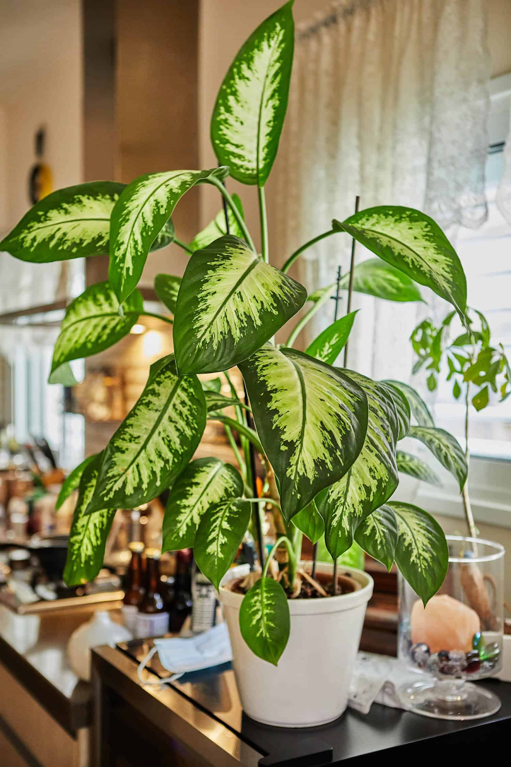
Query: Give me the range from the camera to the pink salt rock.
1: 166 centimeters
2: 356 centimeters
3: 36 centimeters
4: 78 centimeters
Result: 1
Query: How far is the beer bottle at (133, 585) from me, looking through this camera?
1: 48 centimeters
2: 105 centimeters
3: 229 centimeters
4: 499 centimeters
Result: 3
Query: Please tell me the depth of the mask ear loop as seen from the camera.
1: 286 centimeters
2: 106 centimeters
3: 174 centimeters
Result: 3
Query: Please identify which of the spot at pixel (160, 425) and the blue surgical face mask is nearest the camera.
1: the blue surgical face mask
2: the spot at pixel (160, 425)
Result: 2
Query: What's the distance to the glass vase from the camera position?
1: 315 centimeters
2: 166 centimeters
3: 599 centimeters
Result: 2
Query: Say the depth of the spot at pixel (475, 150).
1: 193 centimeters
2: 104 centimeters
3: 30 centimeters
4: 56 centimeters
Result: 1
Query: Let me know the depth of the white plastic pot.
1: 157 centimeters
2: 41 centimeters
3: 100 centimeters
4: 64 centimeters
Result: 1
